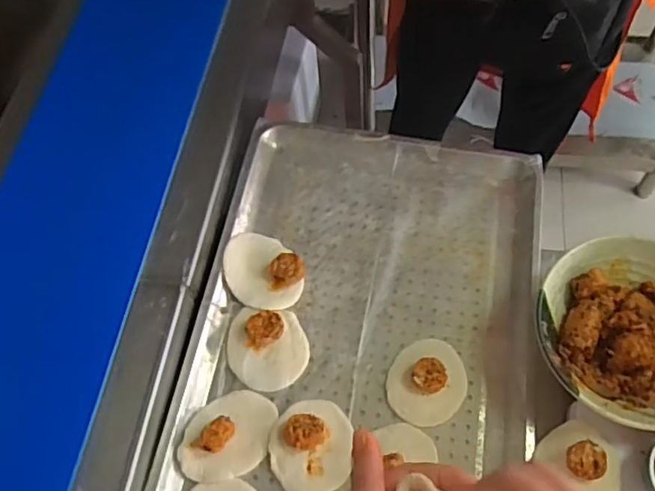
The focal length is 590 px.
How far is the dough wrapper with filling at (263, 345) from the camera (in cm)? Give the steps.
Opposite edges: (267, 310), (267, 393)
Actual size ≈ 9.5 cm
Apparent size = 393 − 310 = 83 px
Distance = focal length × actual size ÷ apparent size = 590 × 9.5 ÷ 83 = 67.5 cm
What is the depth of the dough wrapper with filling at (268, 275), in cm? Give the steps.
Opposite edges: (222, 271), (305, 271)
Actual size ≈ 10.0 cm
Apparent size = 305 − 222 = 83 px
Distance = focal length × actual size ÷ apparent size = 590 × 10.0 ÷ 83 = 71.1 cm
